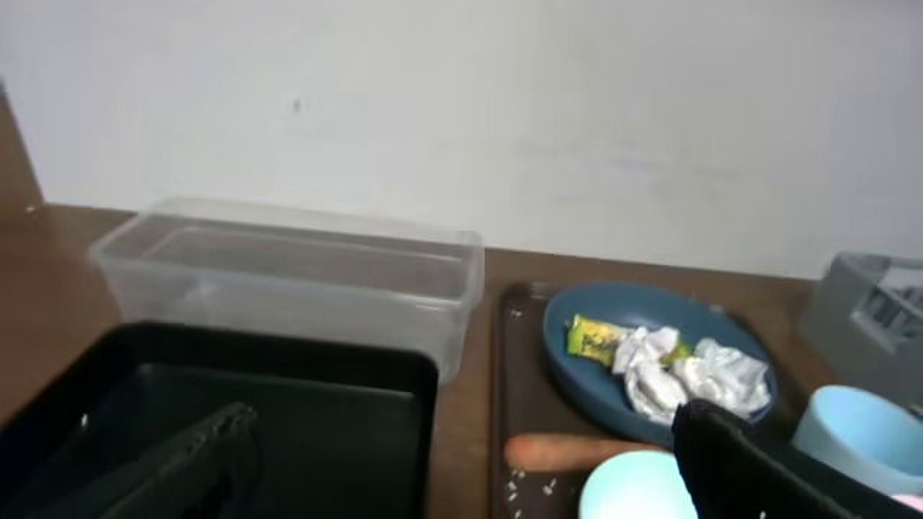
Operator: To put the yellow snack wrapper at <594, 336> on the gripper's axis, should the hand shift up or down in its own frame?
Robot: down
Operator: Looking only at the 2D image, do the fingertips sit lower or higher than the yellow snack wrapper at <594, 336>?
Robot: lower
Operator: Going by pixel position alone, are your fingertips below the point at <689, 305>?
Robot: yes
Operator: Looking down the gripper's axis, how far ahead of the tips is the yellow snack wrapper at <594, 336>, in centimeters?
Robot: 32.4 centimeters
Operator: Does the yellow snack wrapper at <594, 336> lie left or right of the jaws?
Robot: right
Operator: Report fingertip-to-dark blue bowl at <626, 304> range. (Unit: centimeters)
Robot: 45.0 centimeters
